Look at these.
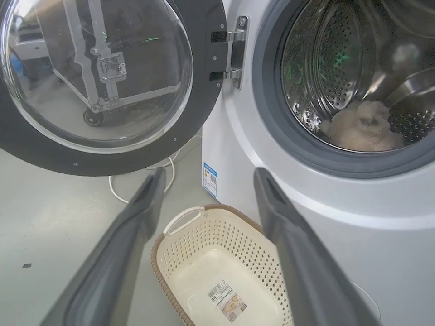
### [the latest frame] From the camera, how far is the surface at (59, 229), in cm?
65.3 cm

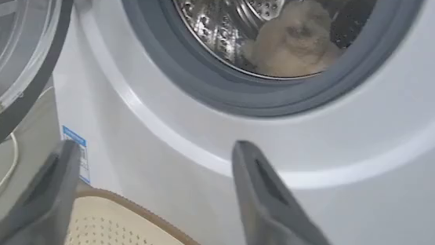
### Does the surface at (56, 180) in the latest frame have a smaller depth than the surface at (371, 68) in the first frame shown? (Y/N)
Y

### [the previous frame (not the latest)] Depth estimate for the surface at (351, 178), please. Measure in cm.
39.3 cm

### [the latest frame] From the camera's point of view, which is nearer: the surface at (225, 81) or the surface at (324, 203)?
the surface at (324, 203)

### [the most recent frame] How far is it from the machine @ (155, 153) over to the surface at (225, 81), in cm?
14.9 cm

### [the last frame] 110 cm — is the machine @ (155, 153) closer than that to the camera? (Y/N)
Y

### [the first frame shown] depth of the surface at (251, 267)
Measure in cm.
56.9 cm

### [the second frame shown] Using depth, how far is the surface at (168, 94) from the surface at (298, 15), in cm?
20.3 cm

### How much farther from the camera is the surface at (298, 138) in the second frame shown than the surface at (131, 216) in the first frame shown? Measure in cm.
35.7 cm

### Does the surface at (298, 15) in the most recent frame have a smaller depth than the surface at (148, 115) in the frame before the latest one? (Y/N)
N

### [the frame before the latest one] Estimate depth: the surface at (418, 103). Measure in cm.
55.9 cm

